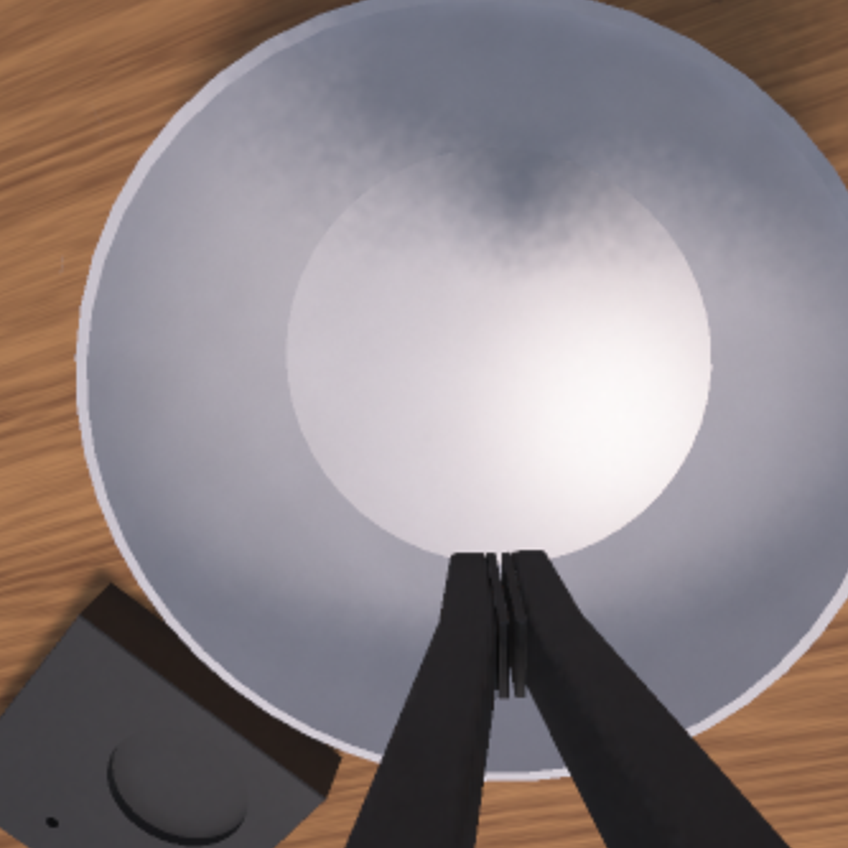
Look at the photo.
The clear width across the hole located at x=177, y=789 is 4 centimetres.
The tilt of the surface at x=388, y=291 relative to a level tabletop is 0°.
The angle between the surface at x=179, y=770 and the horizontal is 0°.
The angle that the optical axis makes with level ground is 69°.
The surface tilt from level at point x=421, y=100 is 54°.
